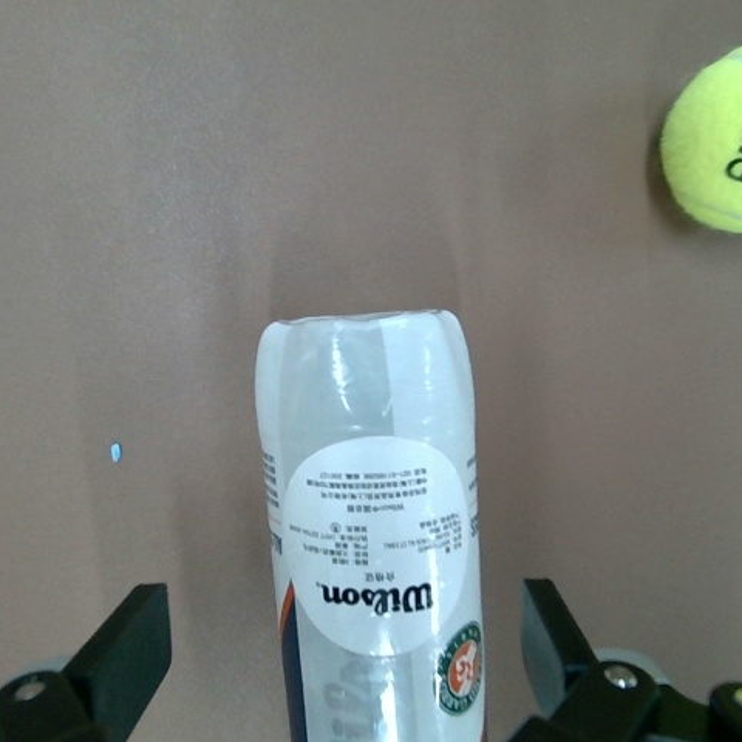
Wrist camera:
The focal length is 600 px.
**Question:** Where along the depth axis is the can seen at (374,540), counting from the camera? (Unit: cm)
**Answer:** 17.8 cm

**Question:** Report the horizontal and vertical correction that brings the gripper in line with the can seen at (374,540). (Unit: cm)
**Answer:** right: 0.8 cm, then up: 0.8 cm

